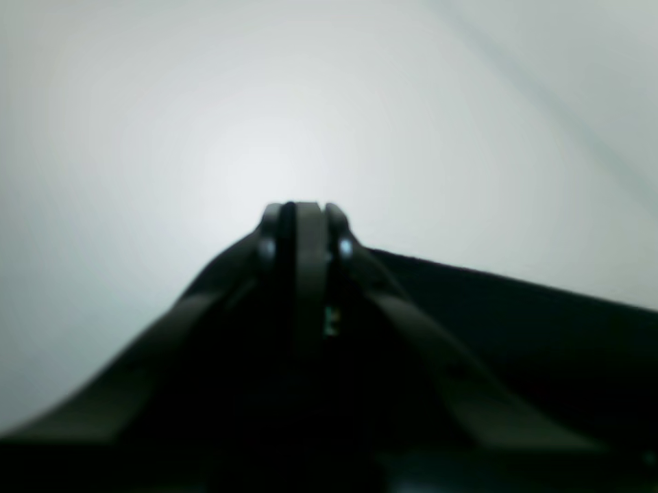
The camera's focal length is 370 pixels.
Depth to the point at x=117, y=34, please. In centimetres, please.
19.6 cm

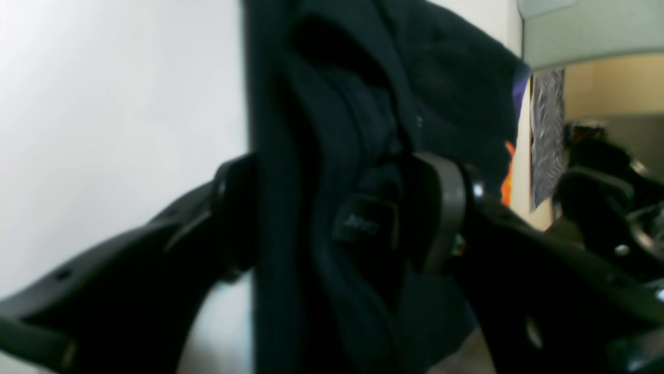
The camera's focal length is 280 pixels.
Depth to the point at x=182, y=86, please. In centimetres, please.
8.5 cm

